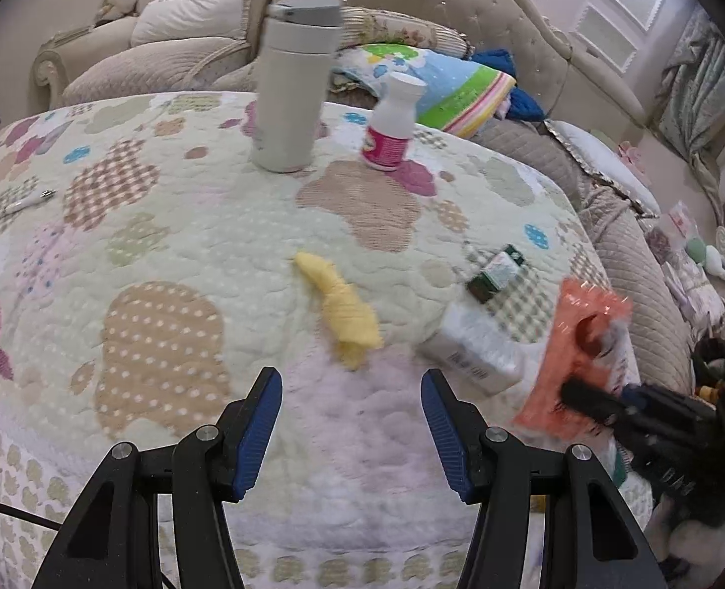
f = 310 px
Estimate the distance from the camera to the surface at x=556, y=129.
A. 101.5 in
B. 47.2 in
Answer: B. 47.2 in
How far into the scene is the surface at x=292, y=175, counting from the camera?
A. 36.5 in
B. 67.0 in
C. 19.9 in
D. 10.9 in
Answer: D. 10.9 in
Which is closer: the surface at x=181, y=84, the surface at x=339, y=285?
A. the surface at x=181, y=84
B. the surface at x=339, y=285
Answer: B. the surface at x=339, y=285
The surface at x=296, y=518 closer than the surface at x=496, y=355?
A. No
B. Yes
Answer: B. Yes
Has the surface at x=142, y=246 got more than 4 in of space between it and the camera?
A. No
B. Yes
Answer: B. Yes
